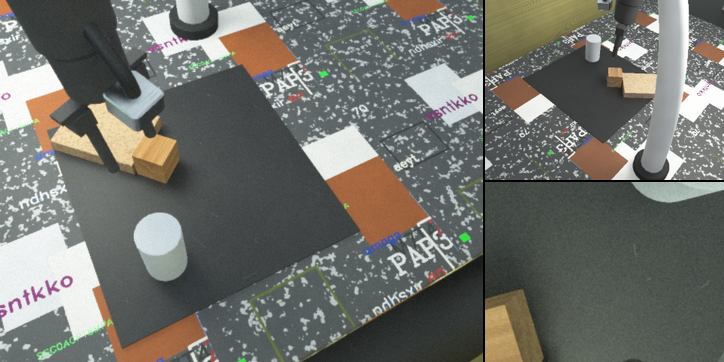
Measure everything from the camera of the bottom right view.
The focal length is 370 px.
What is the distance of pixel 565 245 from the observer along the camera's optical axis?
223 mm

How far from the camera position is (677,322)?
0.231 meters

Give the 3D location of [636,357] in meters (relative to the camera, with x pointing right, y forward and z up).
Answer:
(0.019, 0.234, -0.053)

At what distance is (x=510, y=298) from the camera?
0.199 meters

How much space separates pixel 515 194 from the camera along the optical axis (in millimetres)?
219

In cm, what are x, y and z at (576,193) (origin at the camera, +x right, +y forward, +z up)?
(-1.6, 22.0, 4.6)

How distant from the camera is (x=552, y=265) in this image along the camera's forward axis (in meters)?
0.225

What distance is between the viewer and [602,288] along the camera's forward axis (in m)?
0.227

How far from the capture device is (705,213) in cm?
22.3

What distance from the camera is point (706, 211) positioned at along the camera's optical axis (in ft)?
0.731

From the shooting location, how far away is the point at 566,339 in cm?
23.1
